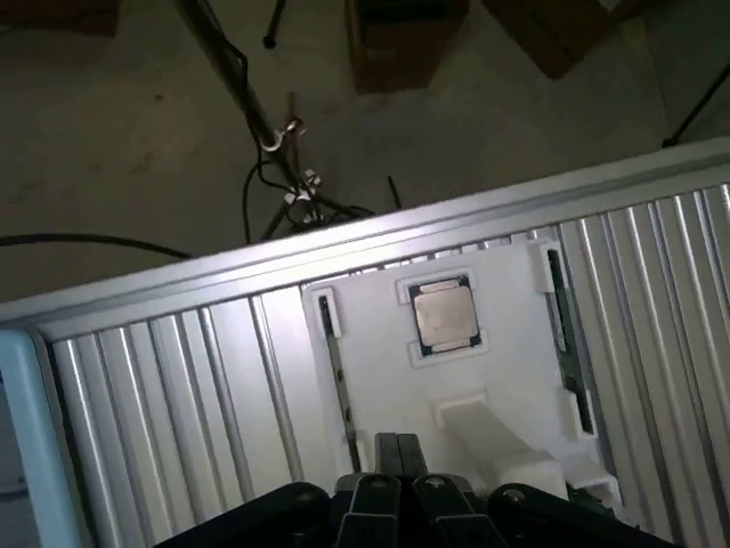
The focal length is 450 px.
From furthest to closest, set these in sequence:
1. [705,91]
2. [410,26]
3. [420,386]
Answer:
[705,91] > [410,26] > [420,386]

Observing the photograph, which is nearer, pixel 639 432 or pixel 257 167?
pixel 639 432

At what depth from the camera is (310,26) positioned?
48.27 inches

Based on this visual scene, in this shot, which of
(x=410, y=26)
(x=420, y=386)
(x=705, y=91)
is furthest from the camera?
(x=705, y=91)

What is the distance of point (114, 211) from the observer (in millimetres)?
1178

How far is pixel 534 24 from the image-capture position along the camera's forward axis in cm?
114.8

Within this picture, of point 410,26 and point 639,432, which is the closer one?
point 639,432

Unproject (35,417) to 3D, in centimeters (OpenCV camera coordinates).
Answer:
(-22.1, 9.3, 29.9)

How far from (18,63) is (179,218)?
607 mm

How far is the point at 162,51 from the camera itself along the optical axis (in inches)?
47.47

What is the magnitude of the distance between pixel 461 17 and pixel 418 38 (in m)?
0.098

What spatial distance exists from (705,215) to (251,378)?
383 mm

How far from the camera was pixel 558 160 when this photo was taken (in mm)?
1219

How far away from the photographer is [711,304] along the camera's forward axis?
0.356 meters

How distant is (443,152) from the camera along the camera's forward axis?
1.212m

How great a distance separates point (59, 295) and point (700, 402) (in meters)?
0.507

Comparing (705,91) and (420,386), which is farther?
(705,91)

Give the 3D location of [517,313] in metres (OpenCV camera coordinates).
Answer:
(0.117, 0.026, 0.341)

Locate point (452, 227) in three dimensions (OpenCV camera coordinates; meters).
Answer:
(0.069, -0.040, 0.351)

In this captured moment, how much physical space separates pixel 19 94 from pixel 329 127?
32.71 inches

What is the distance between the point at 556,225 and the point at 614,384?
134 mm

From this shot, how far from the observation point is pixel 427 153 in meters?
1.211

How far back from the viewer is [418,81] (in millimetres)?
1184
